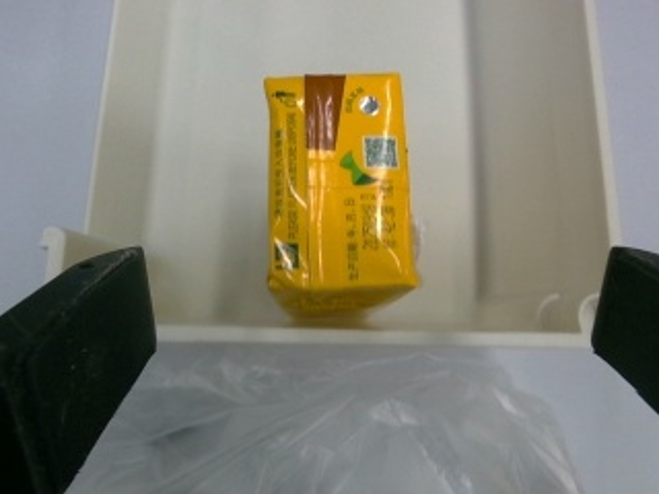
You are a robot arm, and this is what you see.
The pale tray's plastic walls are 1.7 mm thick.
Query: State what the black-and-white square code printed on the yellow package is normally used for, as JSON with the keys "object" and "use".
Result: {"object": "QR code", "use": "being scanned to open a link or information"}
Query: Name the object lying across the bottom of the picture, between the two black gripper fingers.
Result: a clear plastic bag
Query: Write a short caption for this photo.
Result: Yellow carton in a white tray
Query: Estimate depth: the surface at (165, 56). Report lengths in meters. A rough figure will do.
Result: Approximately 0.25 m
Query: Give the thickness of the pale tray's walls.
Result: 1.7 mm
